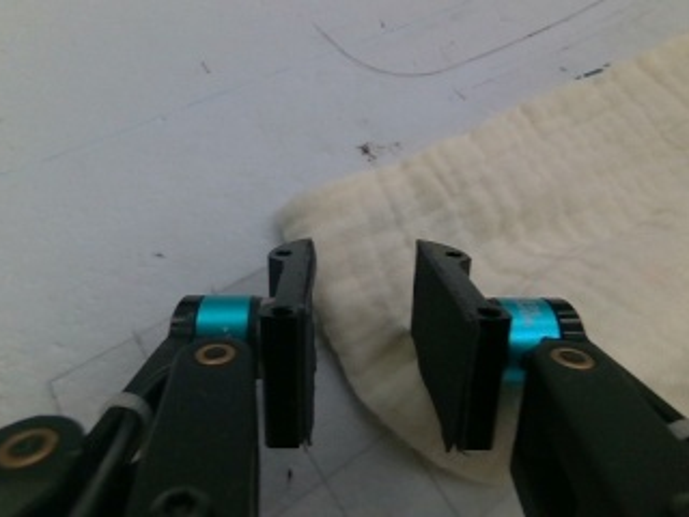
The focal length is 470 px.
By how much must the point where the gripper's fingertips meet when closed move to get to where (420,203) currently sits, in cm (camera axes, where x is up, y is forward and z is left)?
(2.2, 1.1, -1.7)

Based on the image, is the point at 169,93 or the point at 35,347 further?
the point at 169,93

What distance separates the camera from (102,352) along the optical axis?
0.101m

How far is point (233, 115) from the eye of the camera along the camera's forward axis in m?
0.137

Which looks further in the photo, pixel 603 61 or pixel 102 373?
pixel 603 61

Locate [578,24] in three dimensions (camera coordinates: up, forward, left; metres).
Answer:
(0.090, 0.184, -0.090)

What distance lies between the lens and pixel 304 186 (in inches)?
5.11

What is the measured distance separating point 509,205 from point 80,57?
0.448 feet

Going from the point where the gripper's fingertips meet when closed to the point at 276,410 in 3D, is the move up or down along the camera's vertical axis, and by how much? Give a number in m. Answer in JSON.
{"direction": "down", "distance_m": 0.017}

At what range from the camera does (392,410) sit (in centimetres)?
10.4

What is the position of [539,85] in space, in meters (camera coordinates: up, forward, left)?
(0.060, 0.164, -0.067)

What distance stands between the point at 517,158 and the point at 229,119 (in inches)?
3.48

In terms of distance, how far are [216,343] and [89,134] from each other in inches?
3.52

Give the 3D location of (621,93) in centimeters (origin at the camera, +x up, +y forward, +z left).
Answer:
(5.8, 16.8, -9.7)

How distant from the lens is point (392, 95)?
151 millimetres

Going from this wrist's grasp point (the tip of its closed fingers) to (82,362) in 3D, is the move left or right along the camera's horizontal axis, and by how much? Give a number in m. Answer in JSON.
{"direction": "left", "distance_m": 0.061}

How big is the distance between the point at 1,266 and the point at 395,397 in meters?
0.097

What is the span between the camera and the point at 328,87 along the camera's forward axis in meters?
0.148

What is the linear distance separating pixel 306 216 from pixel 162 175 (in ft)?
0.136

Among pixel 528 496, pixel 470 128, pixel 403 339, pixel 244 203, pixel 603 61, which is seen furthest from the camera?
pixel 603 61

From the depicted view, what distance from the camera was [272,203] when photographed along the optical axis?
0.411 ft

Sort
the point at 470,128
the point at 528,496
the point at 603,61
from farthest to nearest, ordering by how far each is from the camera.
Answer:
the point at 603,61 → the point at 470,128 → the point at 528,496

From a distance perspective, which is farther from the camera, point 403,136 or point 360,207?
point 403,136

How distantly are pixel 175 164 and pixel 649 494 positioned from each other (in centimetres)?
12.0

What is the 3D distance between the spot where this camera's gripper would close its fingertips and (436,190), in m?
0.040

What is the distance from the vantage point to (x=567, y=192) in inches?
5.65

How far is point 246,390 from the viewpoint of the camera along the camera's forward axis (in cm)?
6.2
